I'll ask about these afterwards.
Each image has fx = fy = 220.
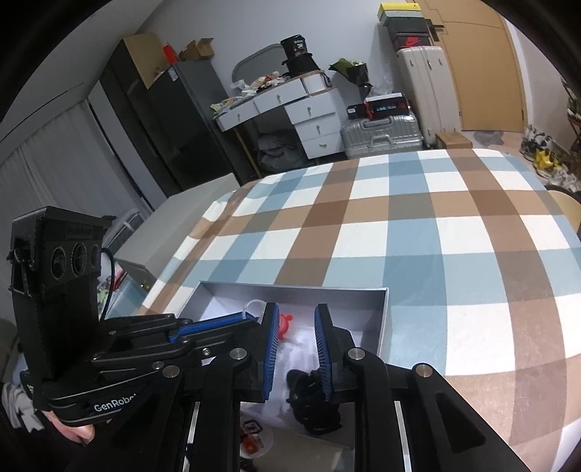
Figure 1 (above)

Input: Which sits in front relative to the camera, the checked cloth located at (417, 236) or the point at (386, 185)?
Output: the checked cloth located at (417, 236)
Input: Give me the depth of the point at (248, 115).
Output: 1.458 metres
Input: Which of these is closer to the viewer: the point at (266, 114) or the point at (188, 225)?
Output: the point at (188, 225)
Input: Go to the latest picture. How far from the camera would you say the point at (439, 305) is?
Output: 0.165 metres
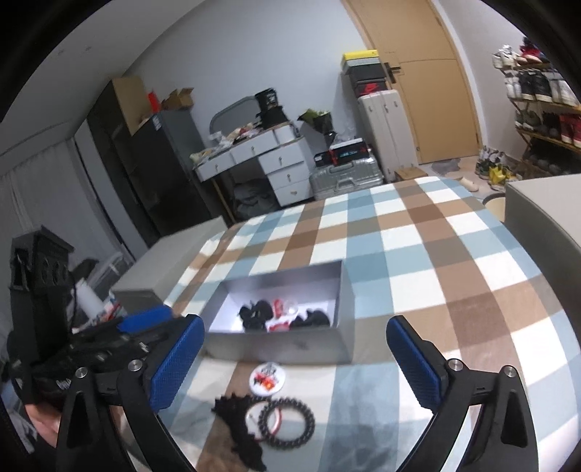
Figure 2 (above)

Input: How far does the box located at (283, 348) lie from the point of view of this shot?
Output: 0.210 metres
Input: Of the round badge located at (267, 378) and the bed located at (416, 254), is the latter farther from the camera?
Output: yes
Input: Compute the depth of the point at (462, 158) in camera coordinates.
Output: 1.619 metres
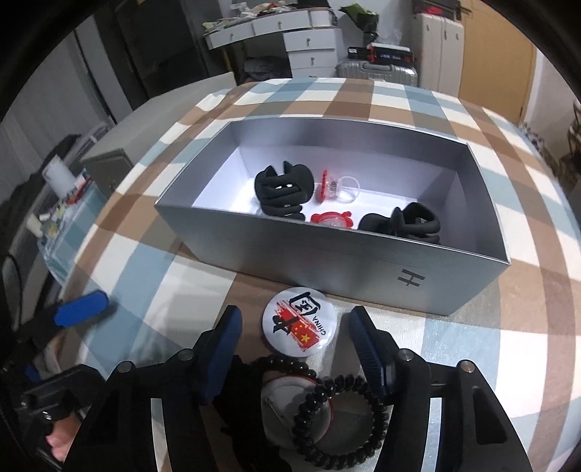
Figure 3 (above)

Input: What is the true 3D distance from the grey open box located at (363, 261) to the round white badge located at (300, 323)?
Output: 0.053 metres
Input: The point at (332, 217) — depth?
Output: 0.145 metres
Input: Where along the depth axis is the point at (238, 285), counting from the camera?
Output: 0.148 metres
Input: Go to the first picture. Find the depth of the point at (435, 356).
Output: 0.135 metres
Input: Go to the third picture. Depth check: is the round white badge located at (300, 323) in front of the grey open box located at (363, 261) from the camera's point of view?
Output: no
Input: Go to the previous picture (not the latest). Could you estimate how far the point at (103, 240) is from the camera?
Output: 2.392 metres
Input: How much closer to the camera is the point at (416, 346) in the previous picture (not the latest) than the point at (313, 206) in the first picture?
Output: 0.292 metres
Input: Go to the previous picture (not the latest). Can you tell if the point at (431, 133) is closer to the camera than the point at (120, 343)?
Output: no
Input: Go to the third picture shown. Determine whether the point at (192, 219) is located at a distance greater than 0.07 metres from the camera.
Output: yes
